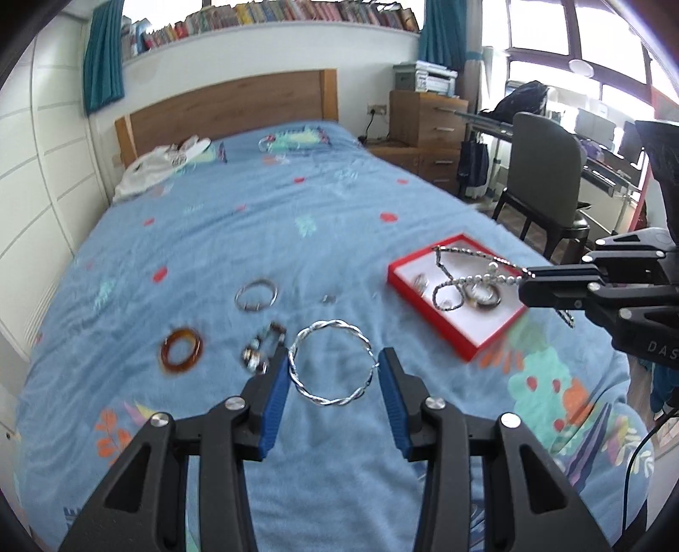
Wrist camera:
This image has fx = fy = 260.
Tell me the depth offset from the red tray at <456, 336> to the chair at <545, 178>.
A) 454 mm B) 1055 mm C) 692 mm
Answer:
A
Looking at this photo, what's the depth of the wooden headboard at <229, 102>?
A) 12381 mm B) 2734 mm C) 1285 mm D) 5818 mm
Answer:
C
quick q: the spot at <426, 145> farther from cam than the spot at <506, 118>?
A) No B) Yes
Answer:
B
